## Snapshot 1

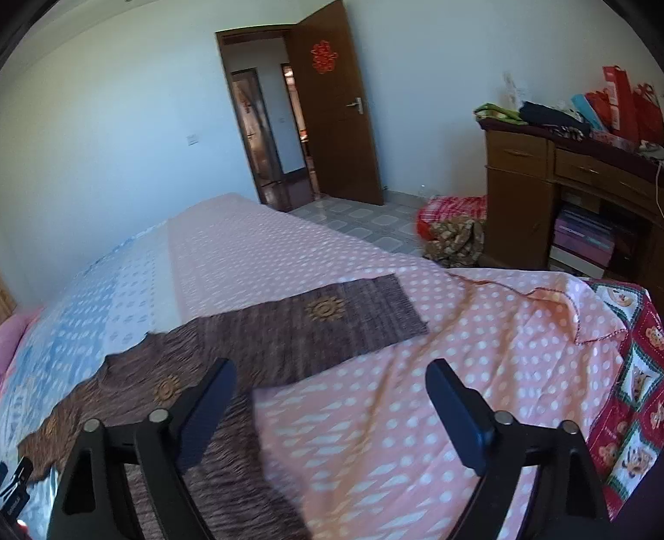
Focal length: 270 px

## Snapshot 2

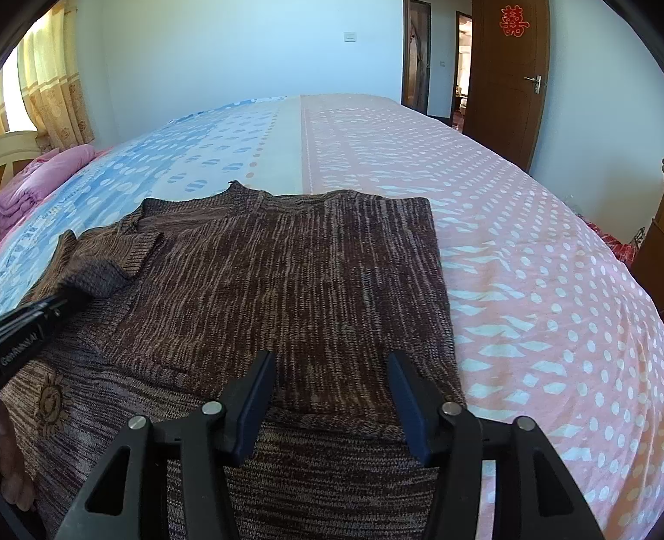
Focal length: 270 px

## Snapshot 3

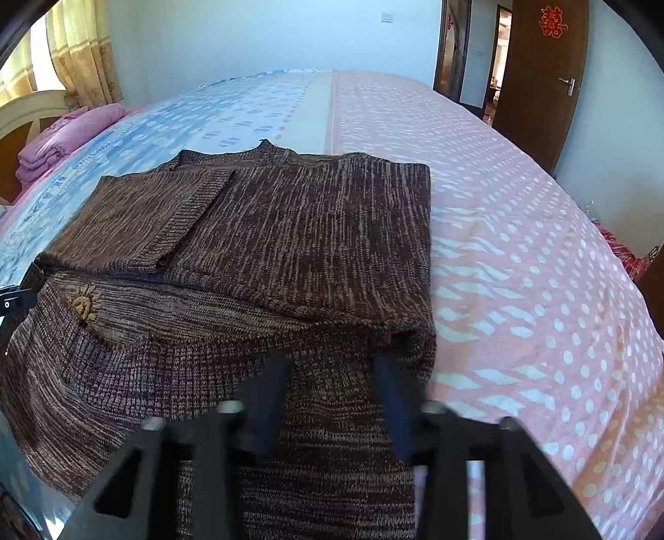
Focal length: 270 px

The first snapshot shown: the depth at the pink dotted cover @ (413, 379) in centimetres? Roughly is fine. 24
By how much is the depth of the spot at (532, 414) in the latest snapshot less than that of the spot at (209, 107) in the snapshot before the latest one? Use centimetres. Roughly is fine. 155
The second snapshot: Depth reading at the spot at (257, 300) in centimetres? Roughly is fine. 14
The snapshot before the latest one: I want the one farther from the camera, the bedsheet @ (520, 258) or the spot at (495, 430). bedsheet @ (520, 258)
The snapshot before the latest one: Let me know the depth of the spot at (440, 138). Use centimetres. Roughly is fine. 43
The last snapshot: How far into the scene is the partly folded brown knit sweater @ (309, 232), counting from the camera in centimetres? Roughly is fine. 18
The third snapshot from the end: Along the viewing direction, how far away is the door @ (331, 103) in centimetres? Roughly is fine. 211
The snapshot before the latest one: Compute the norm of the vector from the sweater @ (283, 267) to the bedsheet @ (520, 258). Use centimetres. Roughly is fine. 18
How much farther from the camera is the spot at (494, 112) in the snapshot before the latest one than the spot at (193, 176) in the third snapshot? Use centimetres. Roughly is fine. 146
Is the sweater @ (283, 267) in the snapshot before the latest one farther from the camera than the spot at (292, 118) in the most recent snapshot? No.
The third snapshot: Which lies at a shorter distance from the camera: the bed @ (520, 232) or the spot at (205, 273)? spot at (205, 273)
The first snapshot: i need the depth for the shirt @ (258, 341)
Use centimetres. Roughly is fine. 34
